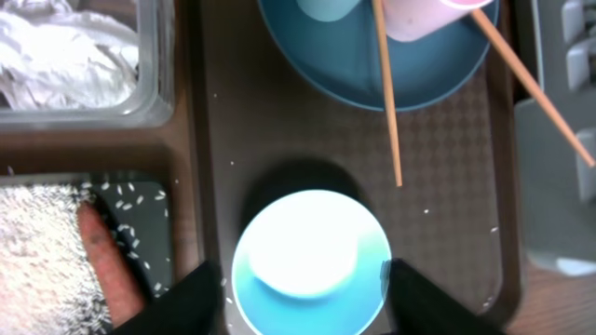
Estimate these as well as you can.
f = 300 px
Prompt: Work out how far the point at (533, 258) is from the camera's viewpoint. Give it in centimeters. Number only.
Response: 30.5

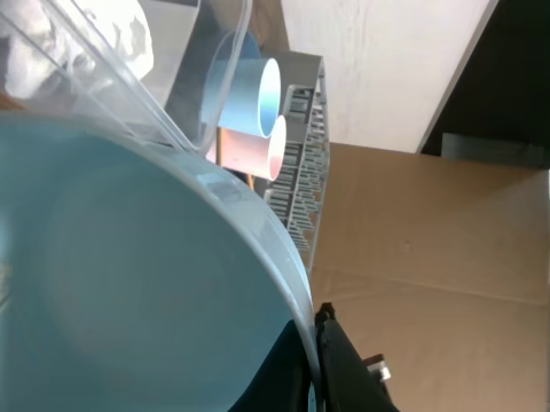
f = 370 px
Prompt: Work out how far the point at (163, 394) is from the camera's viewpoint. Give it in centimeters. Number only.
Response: 14.6

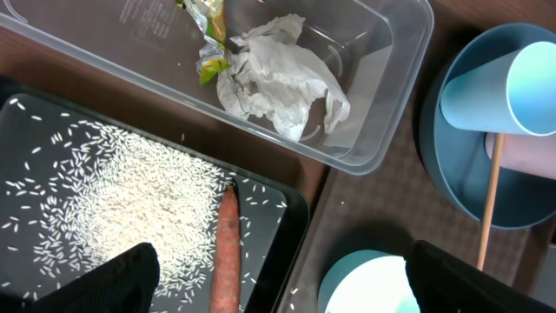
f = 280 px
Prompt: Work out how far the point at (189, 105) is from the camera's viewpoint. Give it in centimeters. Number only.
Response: 16.4

